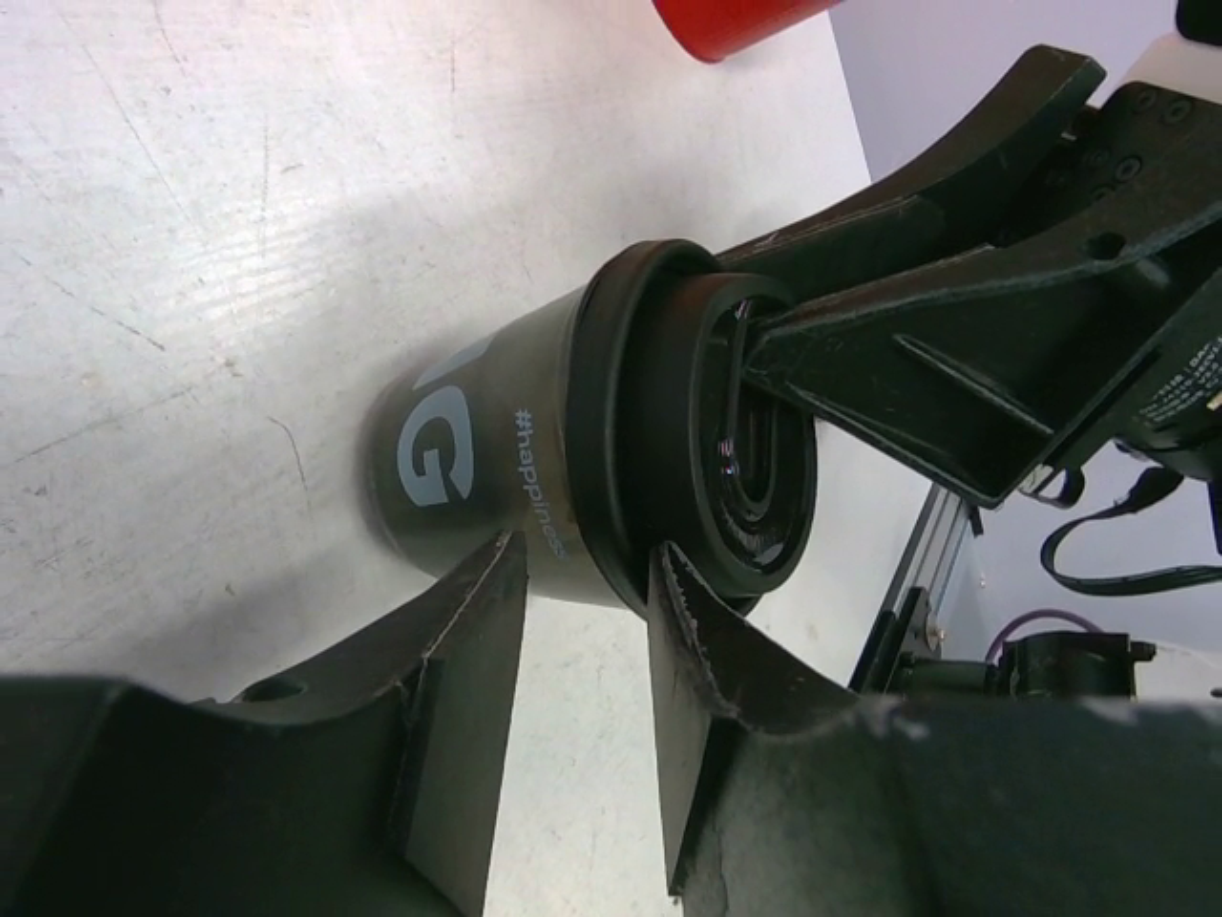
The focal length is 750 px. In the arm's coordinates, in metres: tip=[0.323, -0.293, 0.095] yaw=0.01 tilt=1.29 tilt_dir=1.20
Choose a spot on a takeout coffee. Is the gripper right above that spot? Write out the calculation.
Takeout coffee: at (478, 449)
Going straight down, the gripper lands at: (581, 553)
Offset right in the image ≈ -0.007 m
Offset up in the image ≈ 0.023 m
Image right, in the arm's axes = (cos(yaw), sin(yaw)) = (cos(0.01), sin(0.01)) = (1.000, 0.010)
Image up, in the arm's axes = (-sin(yaw), cos(yaw)) = (-0.010, 1.000)
Move = offset right × image right + offset up × image up = -0.007 × (1.000, 0.010) + 0.023 × (-0.010, 1.000) = (-0.007, 0.023) m
Goal = tip + move = (0.323, -0.293) + (-0.007, 0.023) = (0.316, -0.270) m
Distance to move = √((-0.007)² + 0.023²) = 0.024 m
Lined up (within 0.02 m)? 0.024 ≥ 0.02, so no
